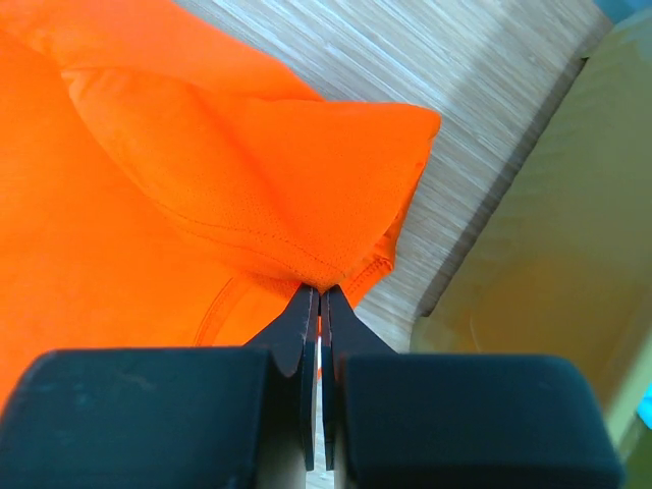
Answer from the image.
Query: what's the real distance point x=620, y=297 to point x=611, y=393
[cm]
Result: about 3.9 cm
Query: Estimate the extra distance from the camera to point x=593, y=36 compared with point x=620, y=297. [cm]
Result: about 15.7 cm
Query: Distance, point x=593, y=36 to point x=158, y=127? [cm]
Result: about 33.4 cm
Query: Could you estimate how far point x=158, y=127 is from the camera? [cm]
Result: about 18.5 cm
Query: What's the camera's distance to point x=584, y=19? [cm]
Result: about 30.8 cm
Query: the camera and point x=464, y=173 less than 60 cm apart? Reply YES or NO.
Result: YES
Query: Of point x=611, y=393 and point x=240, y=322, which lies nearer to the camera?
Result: point x=611, y=393
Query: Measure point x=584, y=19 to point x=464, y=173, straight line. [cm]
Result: about 15.8 cm
